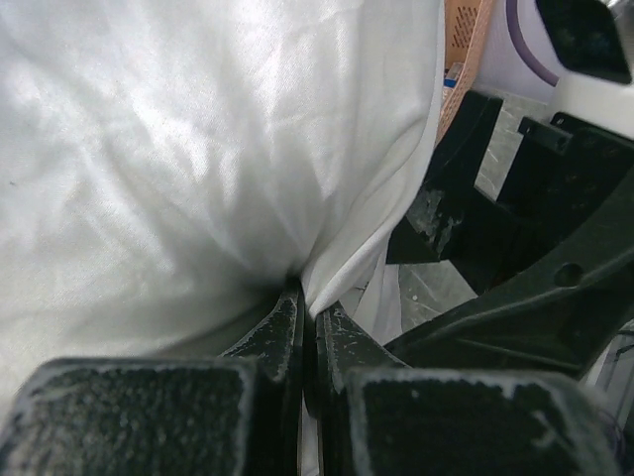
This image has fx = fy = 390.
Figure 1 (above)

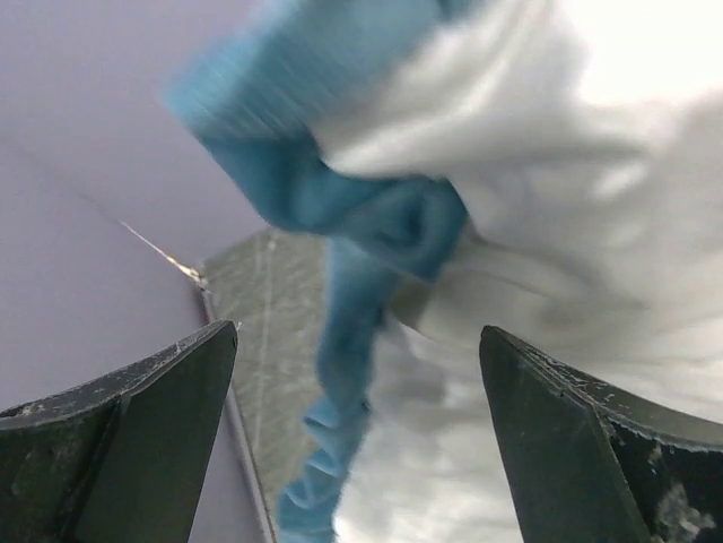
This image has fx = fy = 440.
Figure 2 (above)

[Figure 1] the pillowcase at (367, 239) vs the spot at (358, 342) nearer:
the spot at (358, 342)
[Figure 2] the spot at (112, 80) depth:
51.6 cm
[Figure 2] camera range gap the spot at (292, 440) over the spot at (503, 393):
50.1 cm
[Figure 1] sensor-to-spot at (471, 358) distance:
14.7 cm
